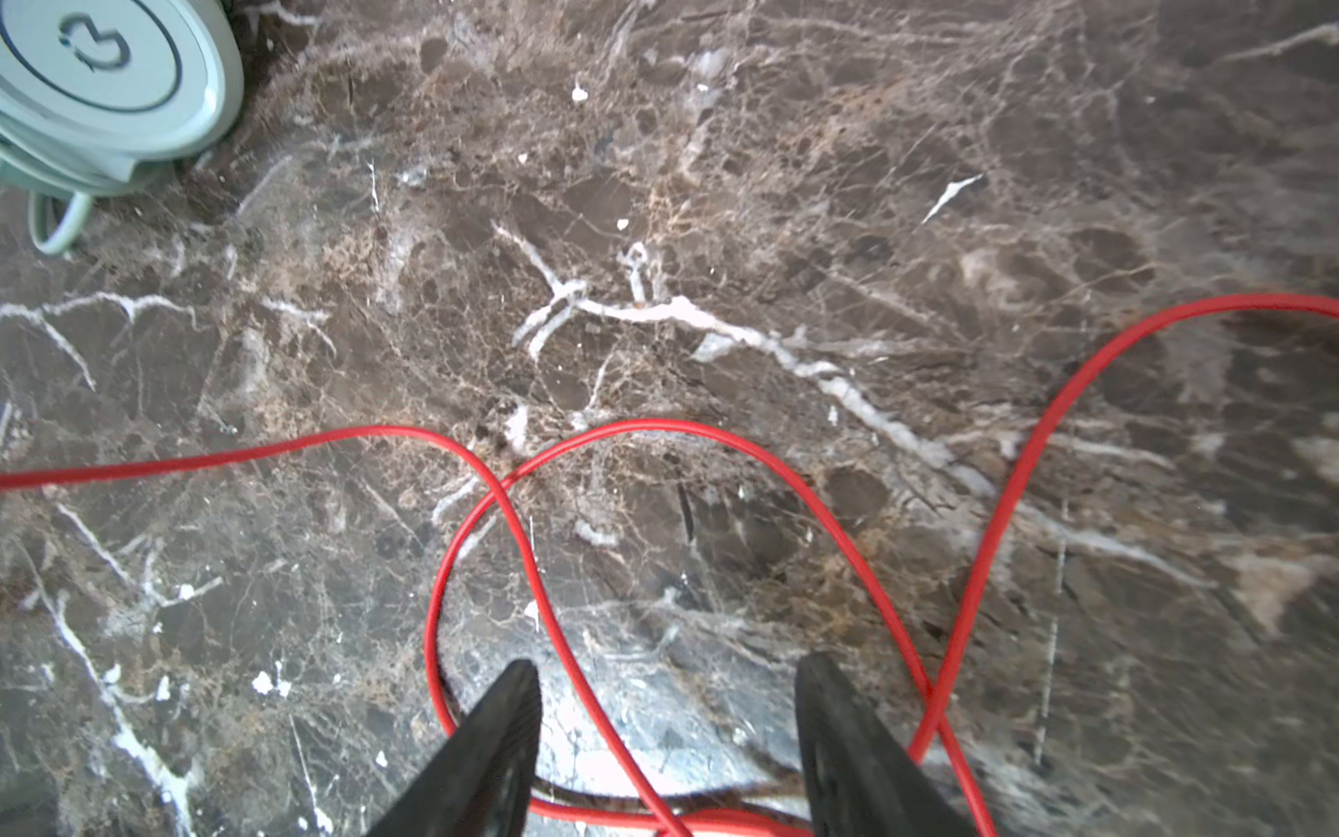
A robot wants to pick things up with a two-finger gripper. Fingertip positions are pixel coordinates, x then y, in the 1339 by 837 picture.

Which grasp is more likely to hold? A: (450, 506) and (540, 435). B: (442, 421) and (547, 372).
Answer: A

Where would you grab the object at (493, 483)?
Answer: [[460, 509], [559, 473]]

